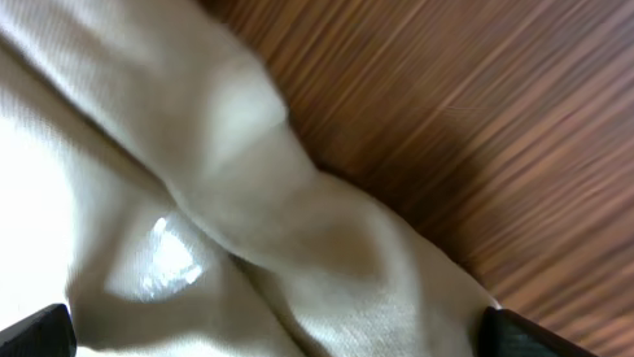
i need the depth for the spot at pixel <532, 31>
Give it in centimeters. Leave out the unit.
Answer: 7.9
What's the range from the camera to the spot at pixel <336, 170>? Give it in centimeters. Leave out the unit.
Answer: 10.0
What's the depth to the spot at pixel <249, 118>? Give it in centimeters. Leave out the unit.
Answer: 8.8
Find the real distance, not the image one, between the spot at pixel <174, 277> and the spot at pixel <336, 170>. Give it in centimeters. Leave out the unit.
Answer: 4.3
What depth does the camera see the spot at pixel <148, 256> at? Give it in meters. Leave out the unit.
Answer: 0.090
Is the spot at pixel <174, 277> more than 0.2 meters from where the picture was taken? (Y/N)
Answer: N
